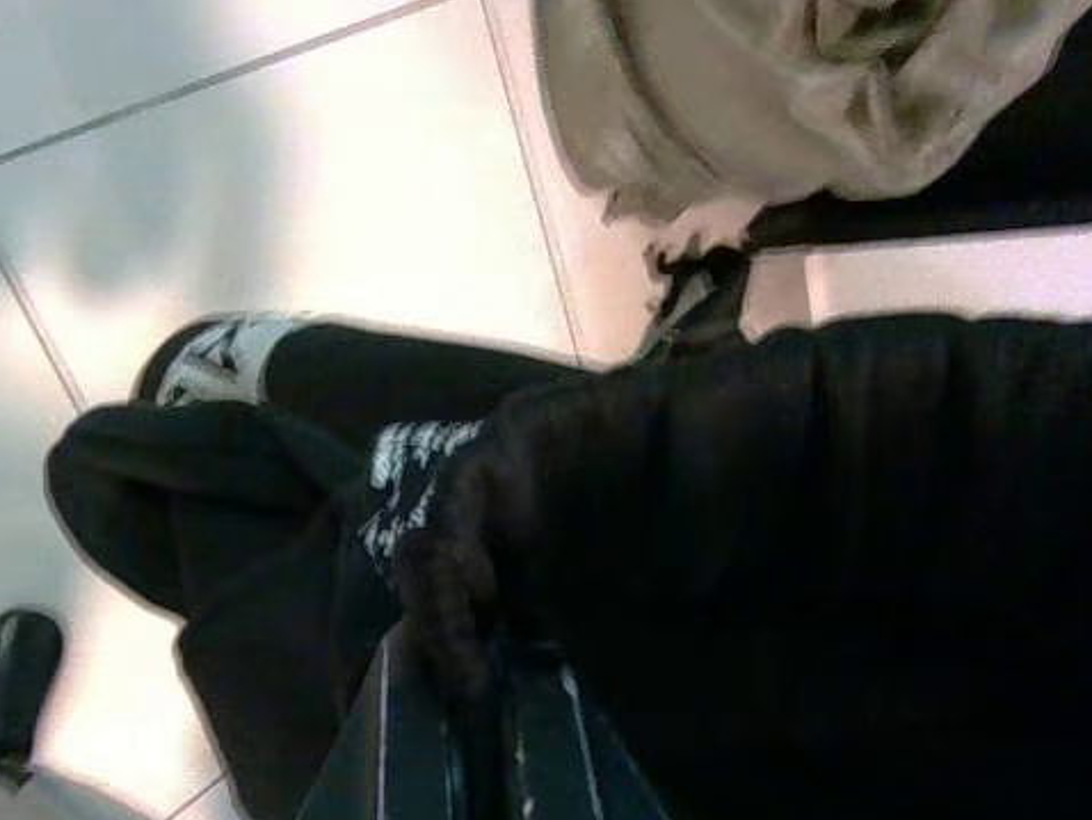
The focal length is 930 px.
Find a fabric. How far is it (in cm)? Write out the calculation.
Position in the image: (688, 90)
Endpoints: (549, 100), (1010, 100)
Apparent size = 1010 - 549 = 461 px
Actual size ≈ 39.2 cm
Distance from the camera = focal length · actual size / apparent size = 930 · 39.2 / 461 = 79.1 cm
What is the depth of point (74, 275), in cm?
69.1
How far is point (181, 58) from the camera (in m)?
0.708
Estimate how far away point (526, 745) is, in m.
0.077
